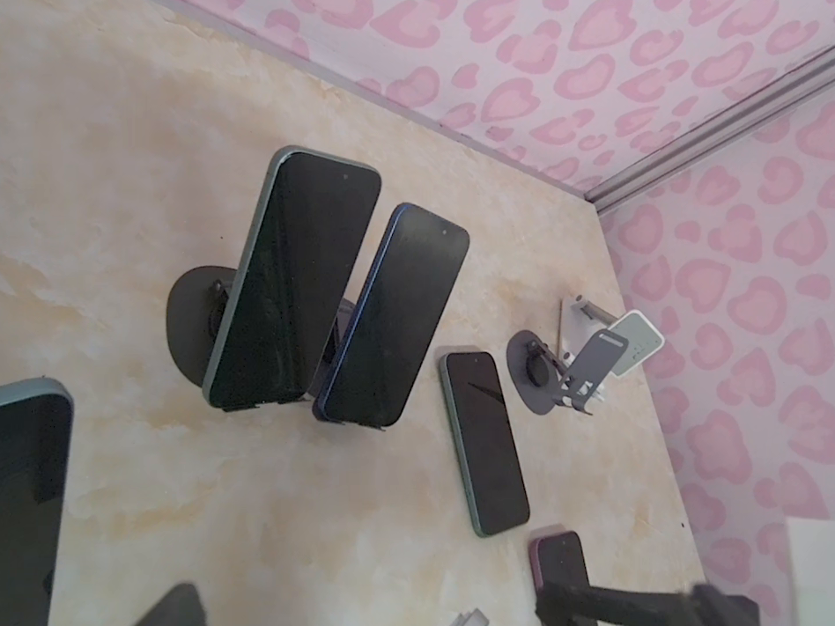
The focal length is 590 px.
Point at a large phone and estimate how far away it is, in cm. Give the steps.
Position in the image: (311, 224)
Edge pixels: (252, 406), (331, 156)
Span in the image = √((331 − 252)² + (406 − 156)²) = 262 px
True span ≈ 14.5 cm
Depth = focal length × true span / span in the image = 590 × 14.5 / 262 = 32.7 cm
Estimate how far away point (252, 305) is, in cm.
31.7
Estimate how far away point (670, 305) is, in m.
0.865
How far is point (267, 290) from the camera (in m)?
0.319
